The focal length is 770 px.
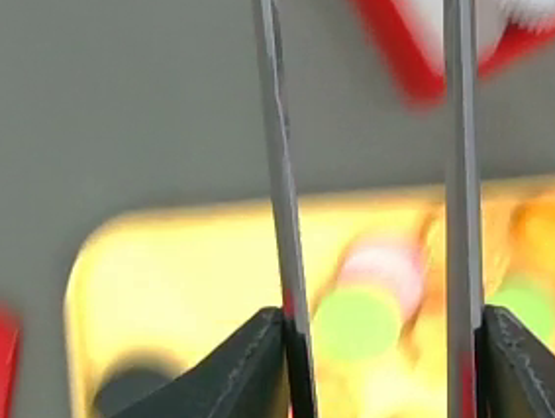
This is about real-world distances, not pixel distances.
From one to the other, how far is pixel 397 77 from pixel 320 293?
122mm

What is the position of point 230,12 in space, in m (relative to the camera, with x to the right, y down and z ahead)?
(-0.023, -0.102, 0.409)

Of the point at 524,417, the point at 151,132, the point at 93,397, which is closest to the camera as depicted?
the point at 524,417

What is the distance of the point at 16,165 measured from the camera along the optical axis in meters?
0.397

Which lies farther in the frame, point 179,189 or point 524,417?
point 179,189

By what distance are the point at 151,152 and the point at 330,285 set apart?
11.3 centimetres

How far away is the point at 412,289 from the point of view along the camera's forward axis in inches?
15.22

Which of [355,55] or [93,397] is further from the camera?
[355,55]

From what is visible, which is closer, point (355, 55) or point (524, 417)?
point (524, 417)

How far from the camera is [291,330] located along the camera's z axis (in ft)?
0.475

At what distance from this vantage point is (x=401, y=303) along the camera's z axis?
0.384 metres

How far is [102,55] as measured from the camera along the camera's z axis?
15.92 inches

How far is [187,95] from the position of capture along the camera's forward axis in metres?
0.404

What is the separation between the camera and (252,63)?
406mm

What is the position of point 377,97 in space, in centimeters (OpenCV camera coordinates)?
(5.4, -5.9, 40.7)

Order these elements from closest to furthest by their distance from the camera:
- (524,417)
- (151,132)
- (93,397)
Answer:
(524,417)
(93,397)
(151,132)

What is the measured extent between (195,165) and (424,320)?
141mm

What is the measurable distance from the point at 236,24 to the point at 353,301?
0.156 meters

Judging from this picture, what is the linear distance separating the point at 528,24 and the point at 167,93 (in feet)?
0.641

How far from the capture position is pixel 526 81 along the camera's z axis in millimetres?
411

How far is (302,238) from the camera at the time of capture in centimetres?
39.5

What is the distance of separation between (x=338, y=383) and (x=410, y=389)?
0.038 m

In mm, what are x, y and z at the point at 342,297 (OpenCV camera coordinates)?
(33, 44, 381)
